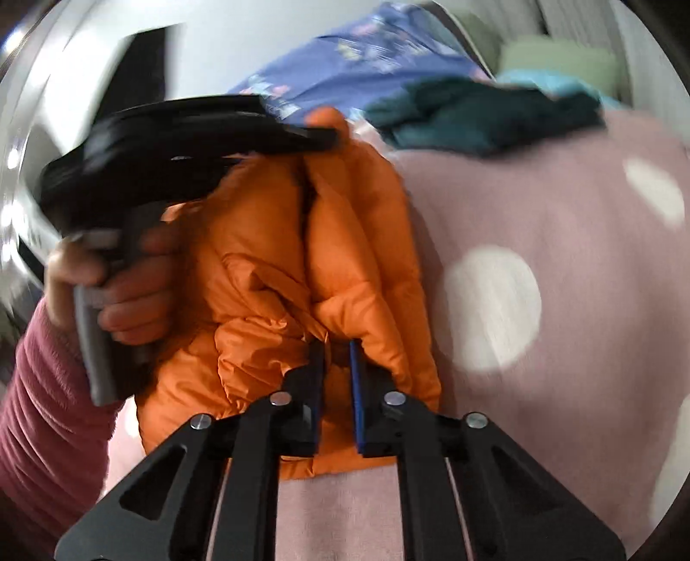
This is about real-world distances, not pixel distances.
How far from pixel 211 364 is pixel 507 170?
0.241 meters

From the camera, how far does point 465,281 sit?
13.2cm

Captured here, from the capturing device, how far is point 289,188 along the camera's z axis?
12.2 centimetres

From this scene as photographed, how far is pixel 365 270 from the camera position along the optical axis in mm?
108

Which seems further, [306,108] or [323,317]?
[306,108]

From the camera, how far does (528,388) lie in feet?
0.275

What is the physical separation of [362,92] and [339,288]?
1006mm

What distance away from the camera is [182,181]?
106mm

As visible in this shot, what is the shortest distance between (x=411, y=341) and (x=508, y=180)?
0.152 metres

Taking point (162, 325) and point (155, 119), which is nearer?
point (155, 119)

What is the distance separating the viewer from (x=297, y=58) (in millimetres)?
795

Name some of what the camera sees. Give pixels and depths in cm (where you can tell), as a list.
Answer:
- jacket (268, 281): 10.6 cm
- pink ribbed sleeve (39, 409)

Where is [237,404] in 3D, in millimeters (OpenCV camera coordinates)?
(-44, 52, 98)

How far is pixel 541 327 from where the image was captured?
0.312ft

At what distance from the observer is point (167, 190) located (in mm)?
103

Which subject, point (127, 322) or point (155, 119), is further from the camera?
point (127, 322)

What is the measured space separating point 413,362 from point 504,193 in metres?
0.140

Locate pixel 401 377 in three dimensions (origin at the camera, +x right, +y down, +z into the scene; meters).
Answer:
(0.022, 0.036, 0.093)
